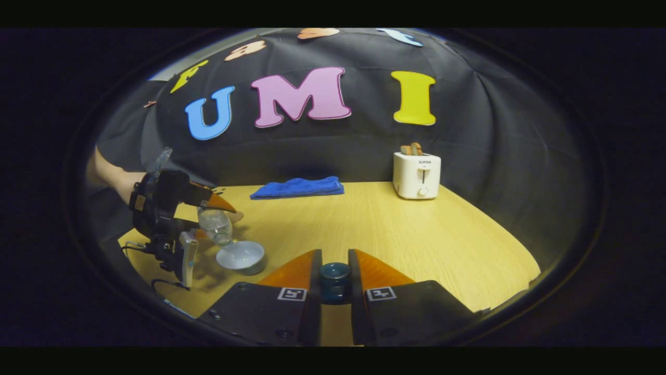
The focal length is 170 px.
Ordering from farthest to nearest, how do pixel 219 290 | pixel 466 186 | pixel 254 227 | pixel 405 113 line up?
1. pixel 466 186
2. pixel 405 113
3. pixel 254 227
4. pixel 219 290

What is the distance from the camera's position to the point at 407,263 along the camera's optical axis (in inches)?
9.12

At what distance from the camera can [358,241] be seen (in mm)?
311

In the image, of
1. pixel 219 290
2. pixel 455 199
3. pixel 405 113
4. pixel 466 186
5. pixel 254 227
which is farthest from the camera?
pixel 466 186

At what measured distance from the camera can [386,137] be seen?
56.9 cm

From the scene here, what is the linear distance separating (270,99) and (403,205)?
2.124 feet

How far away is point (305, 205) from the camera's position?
1.651ft

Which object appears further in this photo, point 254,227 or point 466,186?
point 466,186

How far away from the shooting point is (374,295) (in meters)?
0.066

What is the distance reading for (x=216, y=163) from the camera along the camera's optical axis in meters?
0.676

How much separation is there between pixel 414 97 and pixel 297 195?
602 millimetres

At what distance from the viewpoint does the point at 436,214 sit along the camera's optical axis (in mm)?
372

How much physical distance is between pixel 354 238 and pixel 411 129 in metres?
0.493

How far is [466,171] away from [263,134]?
891 mm

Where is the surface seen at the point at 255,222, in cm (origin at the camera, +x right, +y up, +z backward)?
(-21.8, -9.5, -41.8)

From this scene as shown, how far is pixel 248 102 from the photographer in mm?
536

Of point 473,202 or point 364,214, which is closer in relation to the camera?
point 364,214

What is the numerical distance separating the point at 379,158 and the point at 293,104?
1.340 ft

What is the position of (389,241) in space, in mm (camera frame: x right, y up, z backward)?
(109, -110, -300)

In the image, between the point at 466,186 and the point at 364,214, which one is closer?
the point at 364,214

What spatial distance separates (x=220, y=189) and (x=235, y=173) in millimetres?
164

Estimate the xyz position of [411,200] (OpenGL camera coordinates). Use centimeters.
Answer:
(24.0, -3.0, -47.6)

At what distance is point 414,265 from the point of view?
0.224 meters
